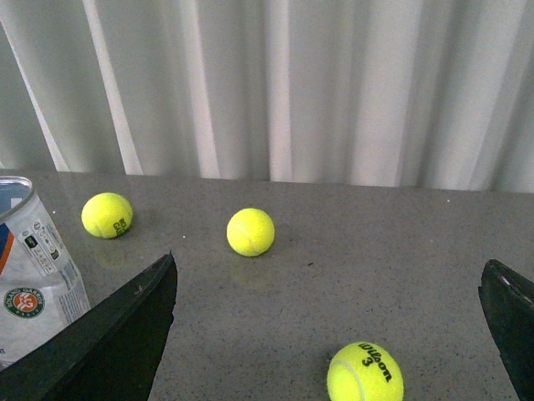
left or right from the fingertips to the can: Left.
forward TCP travel left to the can: 12 cm.
Camera frame vertical offset sign from the gripper's centerline for the can: Down.
